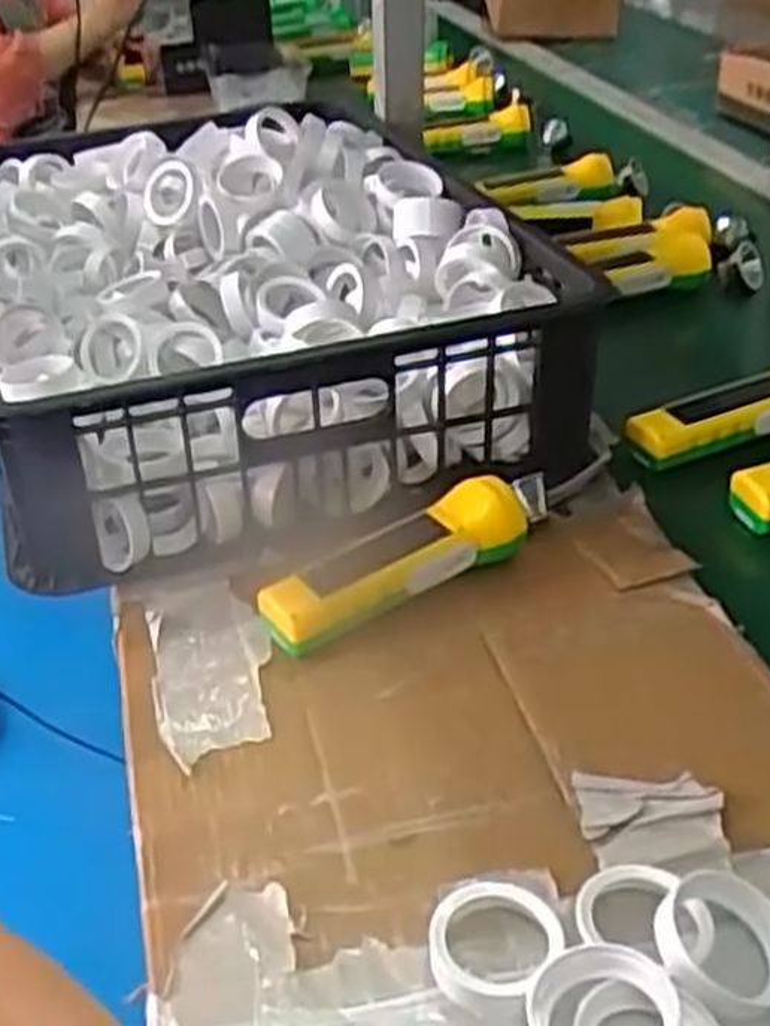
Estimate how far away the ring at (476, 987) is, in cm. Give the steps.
Edge pixels: (525, 887), (459, 1006)
Real span ~ 5.5 cm
Span in pixels = sqrt((525 - 459)**2 + (1006 - 887)**2) = 136 px
Focal length ~ 1100 px
Depth = focal length * real span / span in pixels = 1100 * 5.5 / 136 = 44.5 cm
